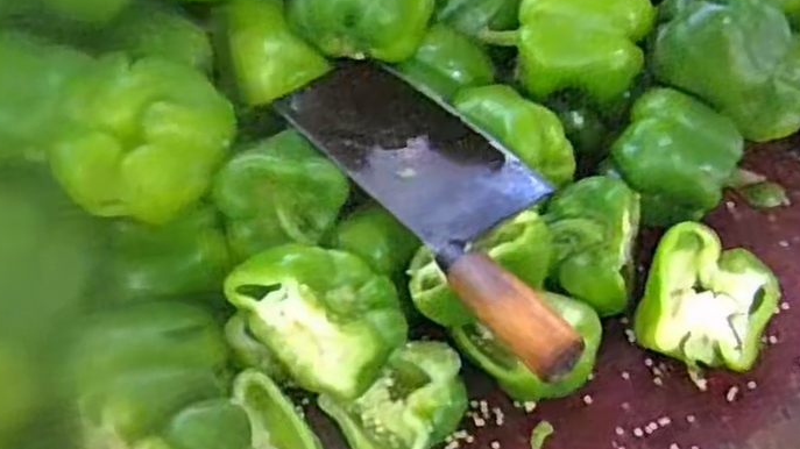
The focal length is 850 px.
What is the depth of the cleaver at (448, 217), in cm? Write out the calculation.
Edges: (314, 79), (581, 356)
True size ~ 23.5 cm
Size in the image = sqrt((581 - 314)**2 + (356 - 79)**2) = 385 px
Depth = focal length * true size / size in the image = 850 * 23.5 / 385 = 51.9 cm
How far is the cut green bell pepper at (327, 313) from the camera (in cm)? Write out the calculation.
Edges: (256, 254), (371, 384)
True size ~ 10.6 cm
Size in the image = sqrt((371 - 256)**2 + (384 - 254)**2) = 174 px
Depth = focal length * true size / size in the image = 850 * 10.6 / 174 = 51.8 cm
